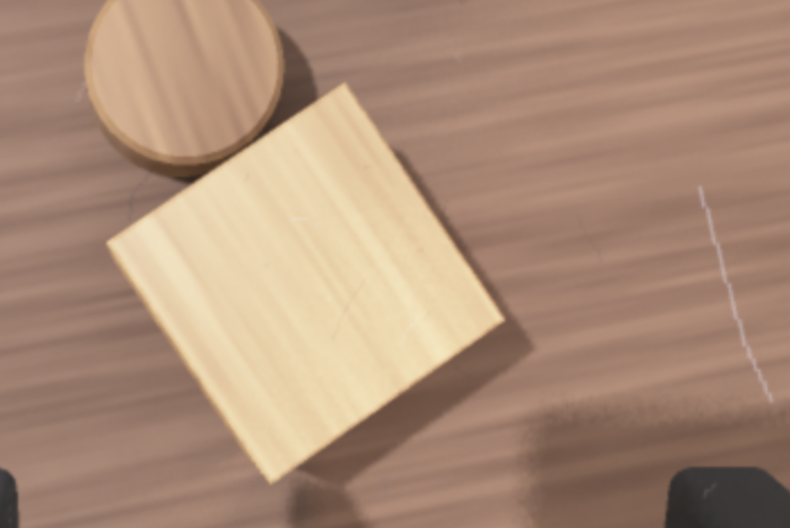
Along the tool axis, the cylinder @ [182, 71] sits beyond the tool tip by eleven centimetres.
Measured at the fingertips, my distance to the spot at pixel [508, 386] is fourteen centimetres.
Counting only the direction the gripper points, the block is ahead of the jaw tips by eight centimetres.
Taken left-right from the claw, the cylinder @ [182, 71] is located two centimetres left.
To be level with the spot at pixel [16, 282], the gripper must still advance twelve centimetres.
